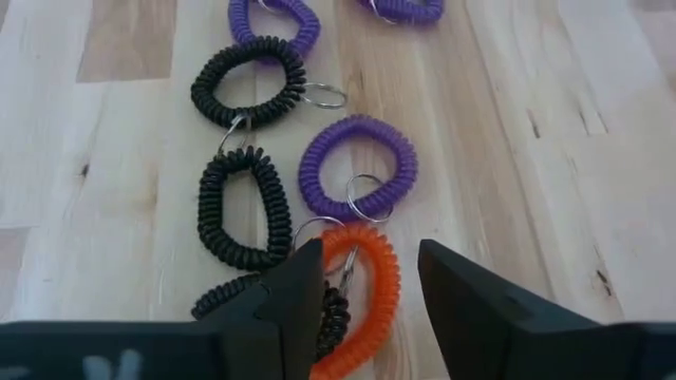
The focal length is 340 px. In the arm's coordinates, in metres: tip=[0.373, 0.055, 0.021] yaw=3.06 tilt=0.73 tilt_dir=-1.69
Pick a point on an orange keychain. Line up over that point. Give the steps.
Orange keychain: at (341, 238)
Going straight down, the gripper lands at: (360, 268)
Offset right in the image ≈ -0.008 m
Offset up in the image ≈ 0.011 m
Image right, in the arm's axes = (cos(yaw), sin(yaw)) = (cos(3.06), sin(3.06)) = (-0.997, 0.082)
Image up, in the arm's axes = (-sin(yaw), cos(yaw)) = (-0.082, -0.997)
Move = offset right × image right + offset up × image up = -0.008 × (-0.997, 0.082) + 0.011 × (-0.082, -0.997) = (0.007, -0.012) m
Target = tip + move = (0.373, 0.055) + (0.007, -0.012) = (0.380, 0.043) m
Length of the move = √(0.007² + (-0.012)²) = 0.014 m
Already lined up (within 0.02 m)? 0.014 < 0.02, so yes
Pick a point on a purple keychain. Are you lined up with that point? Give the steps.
Purple keychain: at (372, 205)
Going straight down, the gripper lands at: (360, 268)
Offset right in the image ≈ 0.005 m
Offset up in the image ≈ 0.026 m
Image right, in the arm's axes = (cos(yaw), sin(yaw)) = (cos(3.06), sin(3.06)) = (-0.997, 0.082)
Image up, in the arm's axes = (-sin(yaw), cos(yaw)) = (-0.082, -0.997)
Move = offset right × image right + offset up × image up = 0.005 × (-0.997, 0.082) + 0.026 × (-0.082, -0.997) = (-0.007, -0.026) m
Target = tip + move = (0.373, 0.055) + (-0.007, -0.026) = (0.366, 0.029) m
Length of the move = √((-0.007)² + (-0.026)²) = 0.027 m
Lined up (within 0.02 m)? 0.027 ≥ 0.02, so no
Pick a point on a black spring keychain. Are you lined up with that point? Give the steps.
Black spring keychain: at (249, 259)
Going straight down, the gripper lands at: (360, 268)
Offset right in the image ≈ -0.045 m
Offset up in the image ≈ 0.002 m
Image right, in the arm's axes = (cos(yaw), sin(yaw)) = (cos(3.06), sin(3.06)) = (-0.997, 0.082)
Image up, in the arm's axes = (-sin(yaw), cos(yaw)) = (-0.082, -0.997)
Move = offset right × image right + offset up × image up = -0.045 × (-0.997, 0.082) + 0.002 × (-0.082, -0.997) = (0.045, -0.006) m
Target = tip + move = (0.373, 0.055) + (0.045, -0.006) = (0.418, 0.049) m
Length of the move = √(0.045² + (-0.006)²) = 0.045 m
Lined up (within 0.02 m)? 0.045 ≥ 0.02, so no
